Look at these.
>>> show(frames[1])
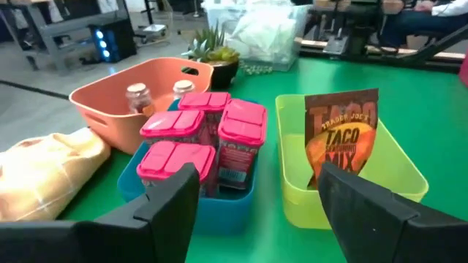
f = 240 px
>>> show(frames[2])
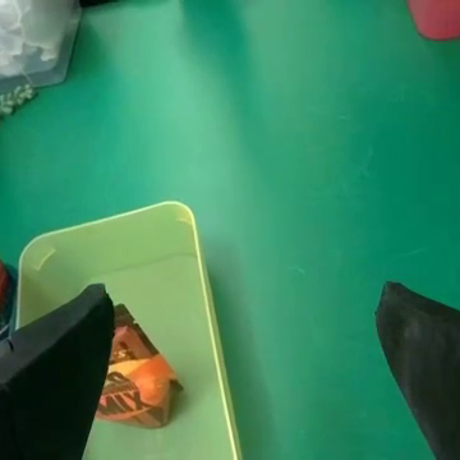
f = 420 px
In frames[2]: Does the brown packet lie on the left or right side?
Left.
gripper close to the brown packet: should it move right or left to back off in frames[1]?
Left.
